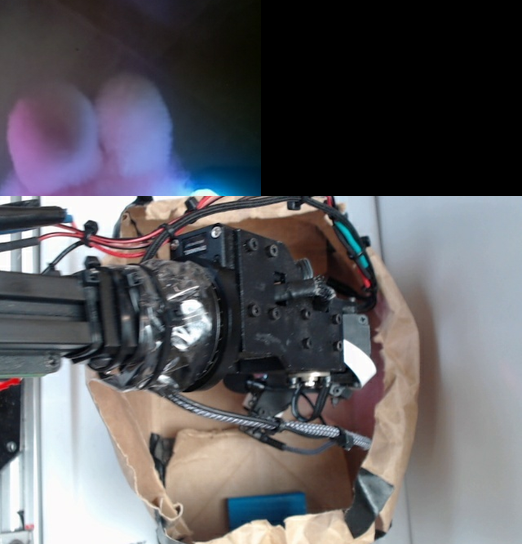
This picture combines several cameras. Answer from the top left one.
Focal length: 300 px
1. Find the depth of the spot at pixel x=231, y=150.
0.090 m or so.
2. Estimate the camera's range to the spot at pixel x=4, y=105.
Maybe 0.079 m.
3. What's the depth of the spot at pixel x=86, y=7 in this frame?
Depth: 0.081 m.
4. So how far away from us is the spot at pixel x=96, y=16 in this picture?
0.082 m, roughly.
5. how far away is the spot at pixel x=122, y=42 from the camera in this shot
Looks like 0.085 m.
